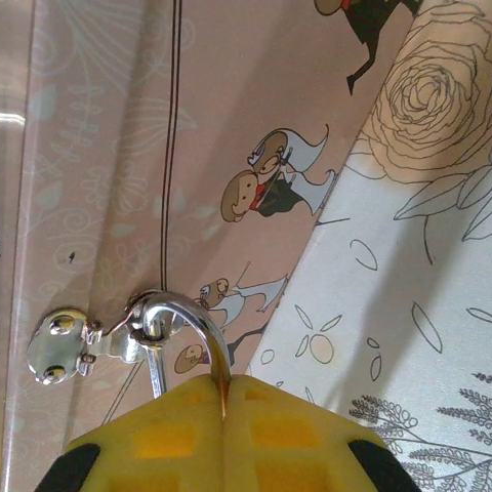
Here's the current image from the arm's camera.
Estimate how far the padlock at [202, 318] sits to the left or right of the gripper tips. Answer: left by 0.5 cm
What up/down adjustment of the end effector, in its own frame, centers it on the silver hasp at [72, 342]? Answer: up by 1.6 cm
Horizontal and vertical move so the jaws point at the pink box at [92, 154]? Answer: left by 2.2 cm / up by 5.7 cm
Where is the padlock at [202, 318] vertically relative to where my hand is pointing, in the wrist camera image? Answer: up by 2.0 cm
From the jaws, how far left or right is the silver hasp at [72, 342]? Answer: left by 3.3 cm
